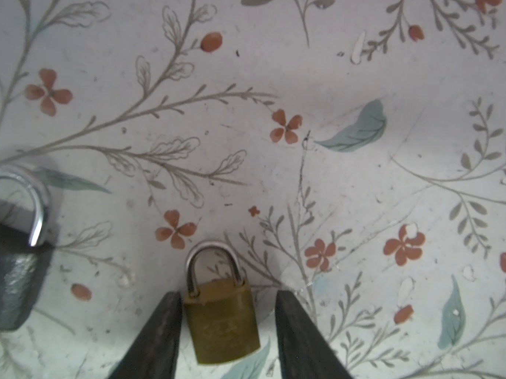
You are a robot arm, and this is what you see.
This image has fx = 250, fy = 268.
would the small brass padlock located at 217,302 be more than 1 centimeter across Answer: Yes.
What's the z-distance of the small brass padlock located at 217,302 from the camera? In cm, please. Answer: 8.9 centimeters.
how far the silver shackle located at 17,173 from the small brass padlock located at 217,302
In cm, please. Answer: 8.1 centimeters.
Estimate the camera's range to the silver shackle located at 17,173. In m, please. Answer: 0.086 meters.
